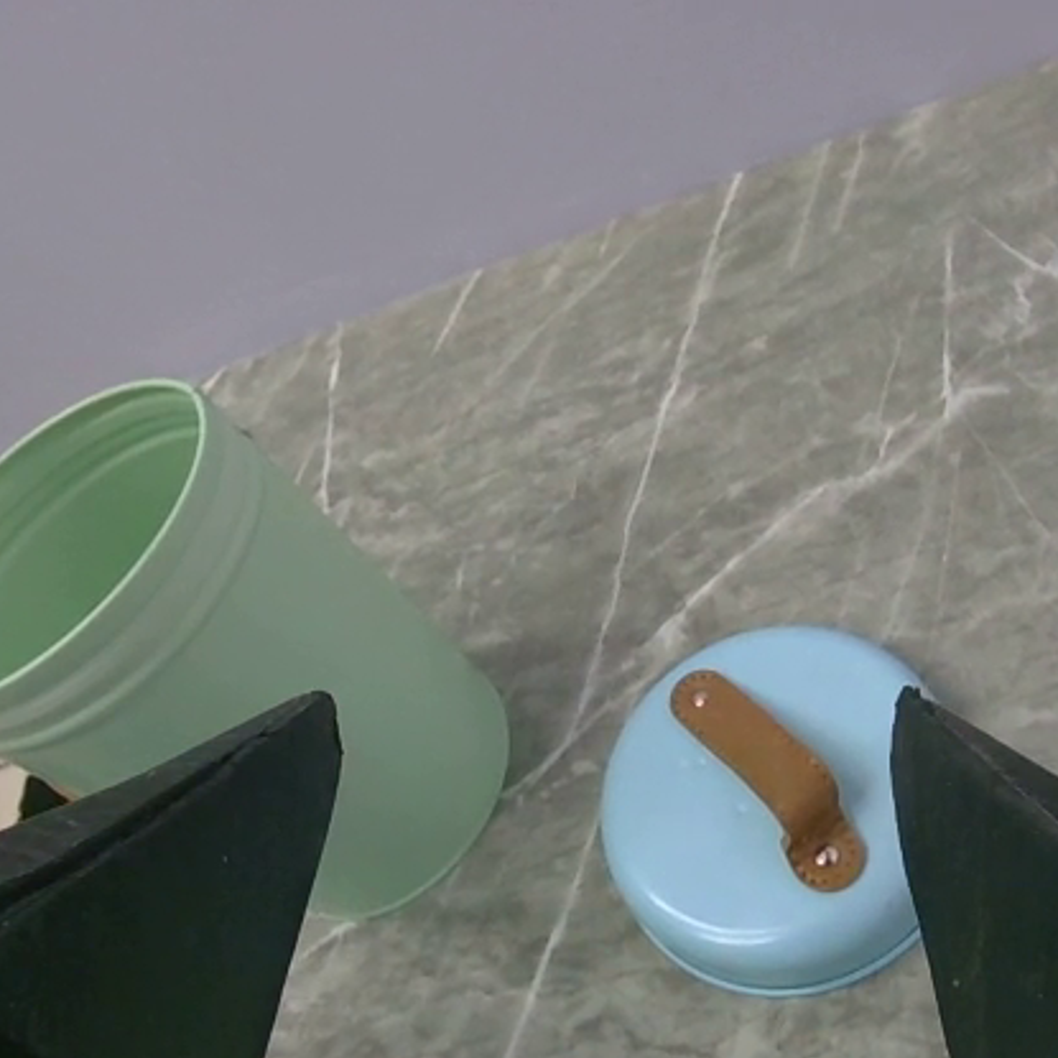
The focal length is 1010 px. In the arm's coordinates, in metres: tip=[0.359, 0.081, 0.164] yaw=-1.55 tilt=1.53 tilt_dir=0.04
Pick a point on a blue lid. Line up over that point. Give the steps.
Blue lid: at (702, 870)
Going straight down, the gripper lands at: (869, 999)
Error right in the image: about -0.036 m
Error up in the image: about 0.032 m
Image right, in the arm's axes = (cos(yaw), sin(yaw)) = (cos(-1.55), sin(-1.55)) = (0.021, -1.000)
Image up, in the arm's axes = (-sin(yaw), cos(yaw)) = (1.000, 0.021)
Move = error right * image right + error up * image up = -0.036 * (0.021, -1.000) + 0.032 * (1.000, 0.021) = (0.031, 0.037) m
Target = tip + move = (0.359, 0.081) + (0.031, 0.037) = (0.390, 0.118) m
Distance to move = sqrt(0.031^2 + 0.037^2) = 0.048 m
Lined up before moving (within 0.02 m)? 0.048 >= 0.02, so no
